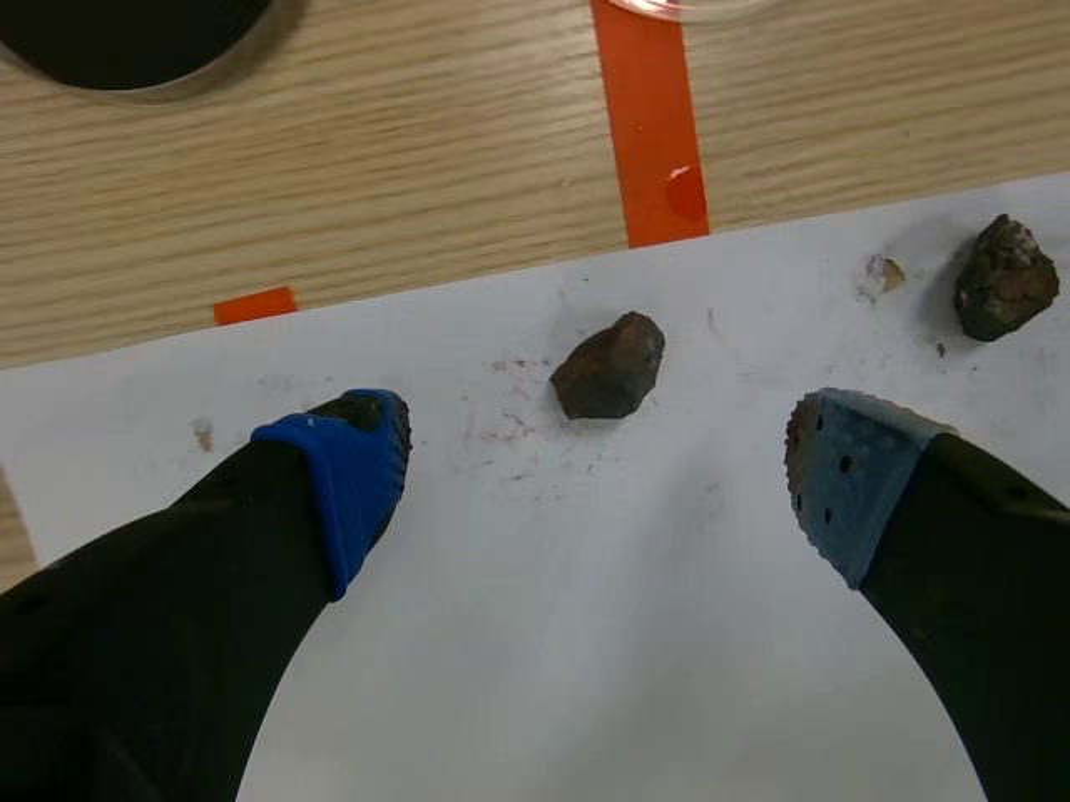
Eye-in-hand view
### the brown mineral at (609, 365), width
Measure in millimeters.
20 mm

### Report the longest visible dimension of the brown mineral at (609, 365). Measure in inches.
1.1 in

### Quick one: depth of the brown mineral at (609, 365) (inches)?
5.7 in

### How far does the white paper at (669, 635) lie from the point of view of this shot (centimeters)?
17.6 cm

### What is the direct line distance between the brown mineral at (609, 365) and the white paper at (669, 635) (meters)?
0.079 m

